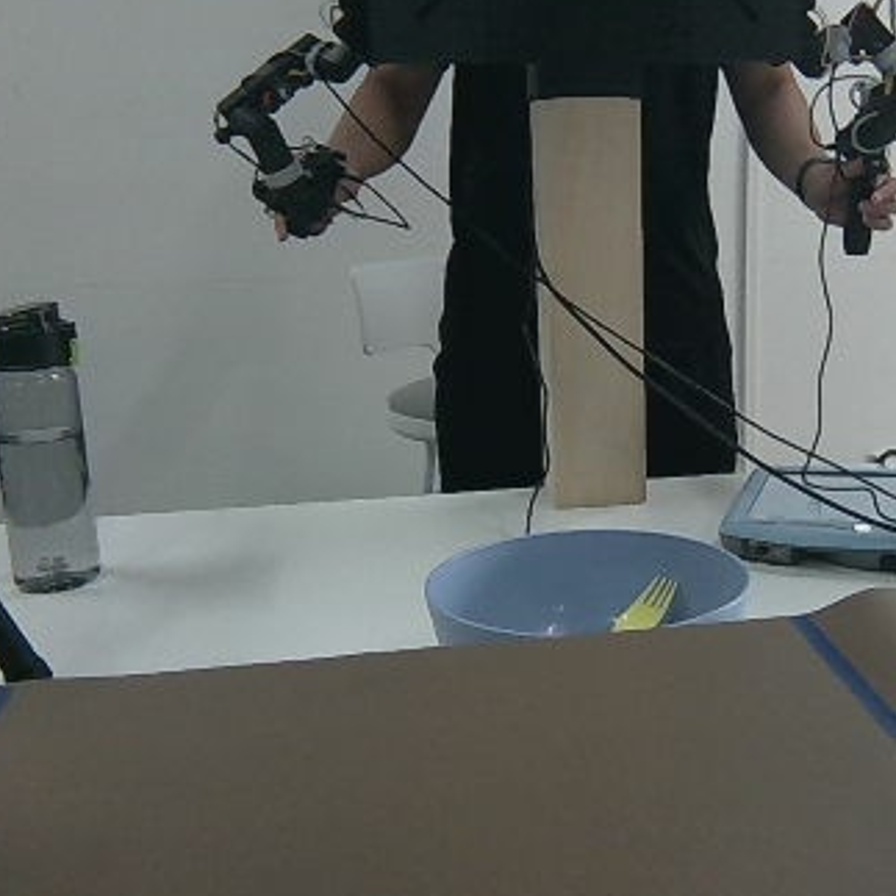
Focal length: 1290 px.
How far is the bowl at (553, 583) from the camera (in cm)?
79.6
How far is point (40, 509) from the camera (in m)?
1.046
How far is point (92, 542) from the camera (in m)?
1.085
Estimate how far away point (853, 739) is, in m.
0.552
